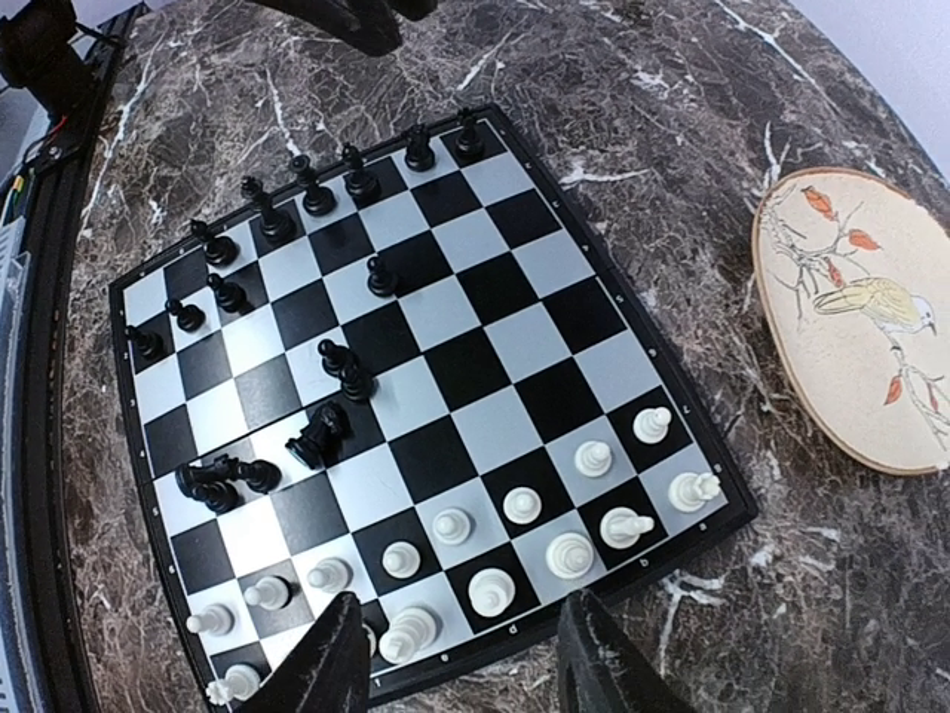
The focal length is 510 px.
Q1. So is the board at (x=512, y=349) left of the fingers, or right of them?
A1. That's right.

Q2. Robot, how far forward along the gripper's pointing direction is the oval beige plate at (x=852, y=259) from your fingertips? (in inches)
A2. It's 7.4 inches.

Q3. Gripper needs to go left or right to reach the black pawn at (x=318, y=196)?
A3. Easy: left.

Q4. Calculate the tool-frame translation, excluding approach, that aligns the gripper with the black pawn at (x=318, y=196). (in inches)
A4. In the gripper's frame, pointing the fingers straight at the black pawn at (x=318, y=196) calls for a shift of 3.2 inches left and 2.1 inches up.

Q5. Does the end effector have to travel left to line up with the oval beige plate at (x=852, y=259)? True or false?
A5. false

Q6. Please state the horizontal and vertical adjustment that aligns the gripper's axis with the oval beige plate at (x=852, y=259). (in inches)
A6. It's 9.5 inches right and 1.4 inches up in the gripper's frame.

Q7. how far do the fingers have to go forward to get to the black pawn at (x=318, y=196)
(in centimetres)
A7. Something like 21.8 centimetres.

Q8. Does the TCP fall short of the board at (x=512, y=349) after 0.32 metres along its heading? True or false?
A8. false

